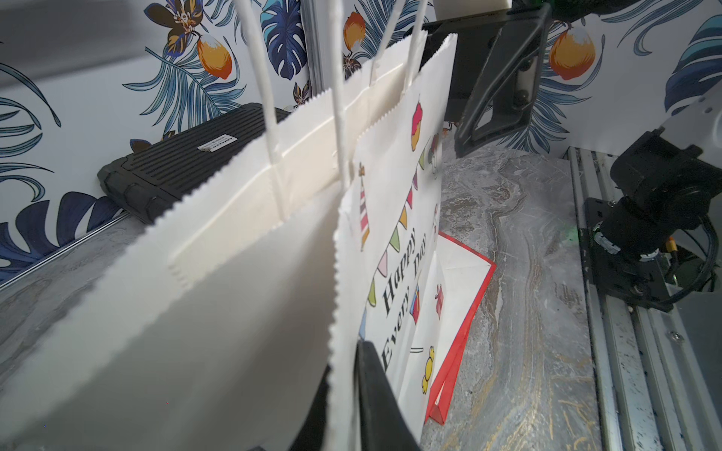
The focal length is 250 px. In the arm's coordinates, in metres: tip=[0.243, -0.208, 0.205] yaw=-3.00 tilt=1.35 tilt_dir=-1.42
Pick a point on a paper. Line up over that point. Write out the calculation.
Paper: at (395, 242)
Where the gripper would land: (356, 356)
Offset right in the image: about 0.020 m
Offset up in the image: about 0.047 m
Image right, in the arm's axes = (cos(yaw), sin(yaw)) = (cos(-3.00), sin(-3.00)) = (-0.990, -0.141)
Image up, in the arm's axes = (-sin(yaw), cos(yaw)) = (0.141, -0.990)
Move = offset right * image right + offset up * image up = 0.020 * (-0.990, -0.141) + 0.047 * (0.141, -0.990) = (-0.013, -0.049) m
Target = tip + move = (0.243, -0.208) + (-0.013, -0.049) = (0.230, -0.257) m
Length of the move = sqrt((-0.013)^2 + (-0.049)^2) = 0.051 m
Lined up before the move (within 0.02 m)? 0.051 >= 0.02, so no
